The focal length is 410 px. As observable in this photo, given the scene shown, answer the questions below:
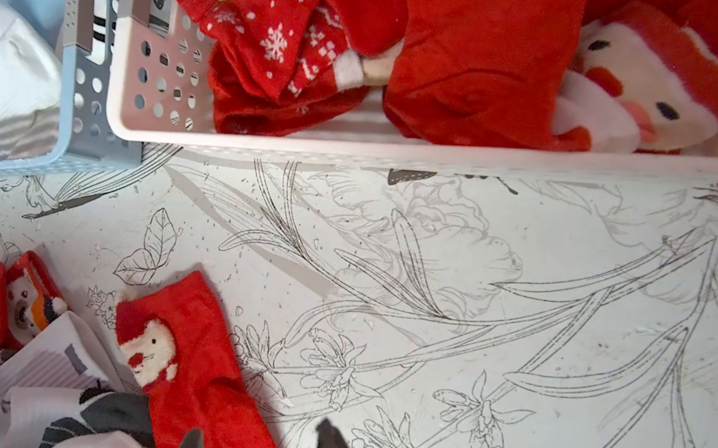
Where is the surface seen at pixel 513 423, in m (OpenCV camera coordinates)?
(0.075, 0.097, 0.244)

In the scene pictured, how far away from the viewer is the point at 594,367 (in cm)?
24.0

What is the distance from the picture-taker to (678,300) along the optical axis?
23.7cm

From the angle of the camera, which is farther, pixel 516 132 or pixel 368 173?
pixel 368 173

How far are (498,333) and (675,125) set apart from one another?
117mm

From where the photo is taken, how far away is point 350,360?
260mm

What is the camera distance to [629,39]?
0.654 feet

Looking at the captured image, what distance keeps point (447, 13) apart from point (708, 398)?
0.664 feet

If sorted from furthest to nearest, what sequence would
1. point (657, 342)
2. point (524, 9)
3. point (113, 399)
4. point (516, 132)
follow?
point (113, 399), point (657, 342), point (524, 9), point (516, 132)

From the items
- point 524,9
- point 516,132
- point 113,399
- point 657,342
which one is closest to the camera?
point 516,132

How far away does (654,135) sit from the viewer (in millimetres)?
181

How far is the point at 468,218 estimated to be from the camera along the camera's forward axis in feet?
0.832

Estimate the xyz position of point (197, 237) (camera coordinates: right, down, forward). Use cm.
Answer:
(-11.8, 0.9, 28.3)

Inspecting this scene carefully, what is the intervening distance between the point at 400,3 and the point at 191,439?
0.218 m

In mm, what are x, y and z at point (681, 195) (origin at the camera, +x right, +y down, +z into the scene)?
(146, -13, 240)

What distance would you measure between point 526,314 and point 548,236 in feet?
0.132

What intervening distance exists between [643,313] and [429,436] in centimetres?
11.8

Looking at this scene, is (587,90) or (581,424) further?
(581,424)

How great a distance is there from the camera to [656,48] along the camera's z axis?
0.197 m

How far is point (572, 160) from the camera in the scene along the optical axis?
0.547ft

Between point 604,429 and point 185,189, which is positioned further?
point 185,189

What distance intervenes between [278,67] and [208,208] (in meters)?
0.111

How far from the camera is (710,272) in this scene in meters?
0.236
